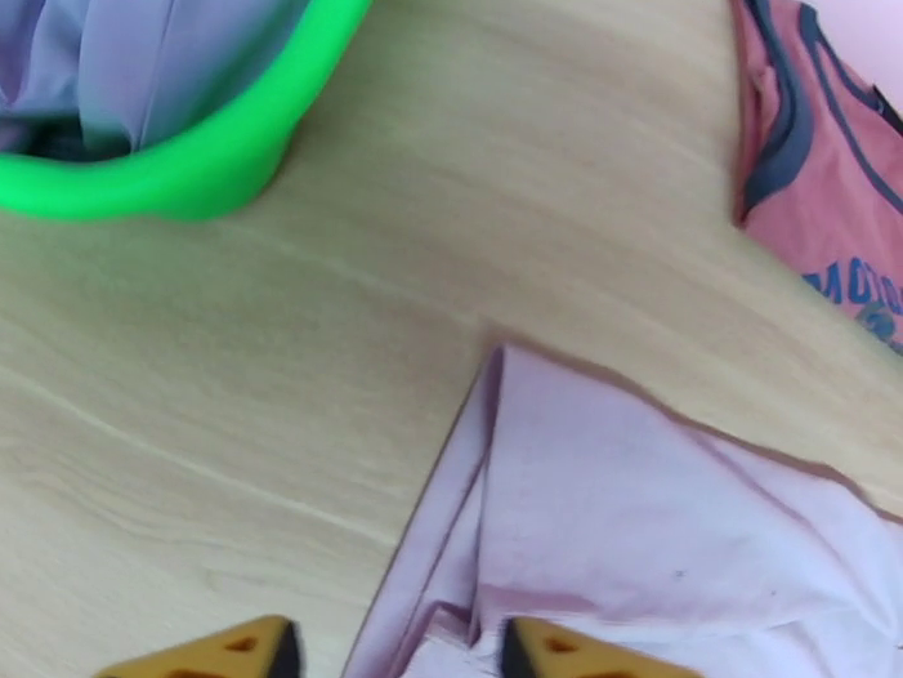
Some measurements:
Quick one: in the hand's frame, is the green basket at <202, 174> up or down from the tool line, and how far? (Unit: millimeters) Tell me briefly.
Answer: About 73 mm up.
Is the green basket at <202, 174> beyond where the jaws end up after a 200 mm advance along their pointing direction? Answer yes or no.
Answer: No
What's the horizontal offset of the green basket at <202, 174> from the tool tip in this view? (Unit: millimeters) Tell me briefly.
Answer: Best guess: 48 mm to the left.
